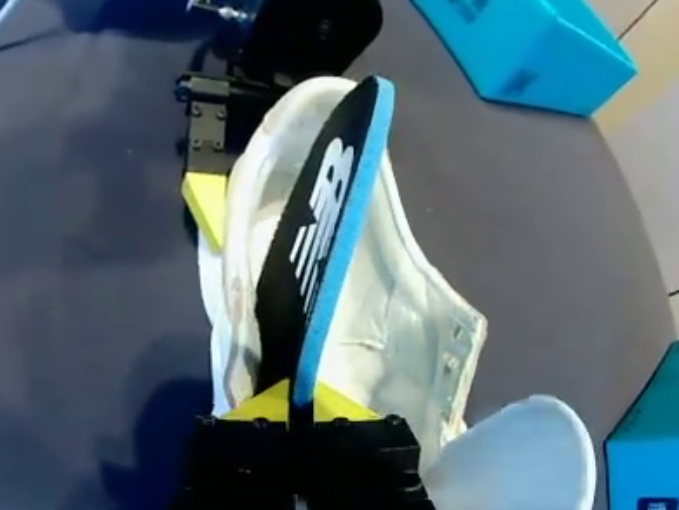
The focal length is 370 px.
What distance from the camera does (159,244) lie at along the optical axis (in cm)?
20.4

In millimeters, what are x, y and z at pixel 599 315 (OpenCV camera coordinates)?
(293, 69, 331)

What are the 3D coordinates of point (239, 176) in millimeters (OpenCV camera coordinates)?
(-39, -31, 139)

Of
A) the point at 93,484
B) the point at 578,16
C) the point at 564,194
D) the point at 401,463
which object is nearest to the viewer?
the point at 401,463

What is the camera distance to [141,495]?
0.151 metres

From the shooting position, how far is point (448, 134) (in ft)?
1.077

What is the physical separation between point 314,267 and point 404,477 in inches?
2.40

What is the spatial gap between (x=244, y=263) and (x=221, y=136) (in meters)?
0.087

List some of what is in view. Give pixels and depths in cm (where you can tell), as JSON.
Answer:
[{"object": "insole", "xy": [322, 220], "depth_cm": 10.7}, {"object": "shoe", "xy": [410, 331]}]

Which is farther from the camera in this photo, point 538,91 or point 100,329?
point 538,91

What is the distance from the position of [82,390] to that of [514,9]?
0.491m

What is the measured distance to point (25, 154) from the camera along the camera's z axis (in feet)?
0.606

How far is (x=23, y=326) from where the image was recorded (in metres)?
0.155

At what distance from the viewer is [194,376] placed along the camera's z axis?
0.614 feet

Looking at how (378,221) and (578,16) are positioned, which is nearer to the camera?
(378,221)

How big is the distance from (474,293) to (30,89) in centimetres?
40.3

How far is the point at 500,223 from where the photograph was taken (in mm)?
312

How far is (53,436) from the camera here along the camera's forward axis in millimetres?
142
